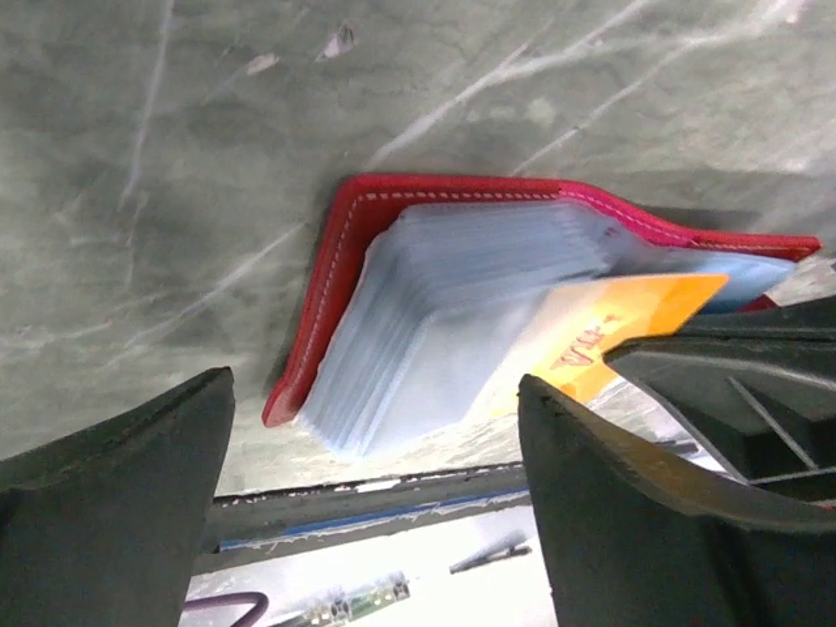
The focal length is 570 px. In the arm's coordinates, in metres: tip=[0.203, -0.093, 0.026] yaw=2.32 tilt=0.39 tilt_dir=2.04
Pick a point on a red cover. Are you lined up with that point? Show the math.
Red cover: pixel (372, 195)
Going straight down, the gripper lands at: (373, 383)
Error right in the picture ≈ 0.007 m
Error up in the picture ≈ 0.051 m
Picture right, in the arm's axes = (cos(yaw), sin(yaw)) = (cos(2.32), sin(2.32)) = (-0.681, 0.732)
Picture up, in the arm's axes = (-sin(yaw), cos(yaw)) = (-0.732, -0.681)
Move = error right × picture right + error up × picture up = 0.007 × (-0.681, 0.732) + 0.051 × (-0.732, -0.681) = (-0.042, -0.030) m
New position = tip + move = (0.203, -0.093) + (-0.042, -0.030) = (0.161, -0.123) m
Length of the move = √((-0.042)² + (-0.030)²) = 0.052 m
Lined up (within 0.02 m)? 0.052 ≥ 0.02, so no
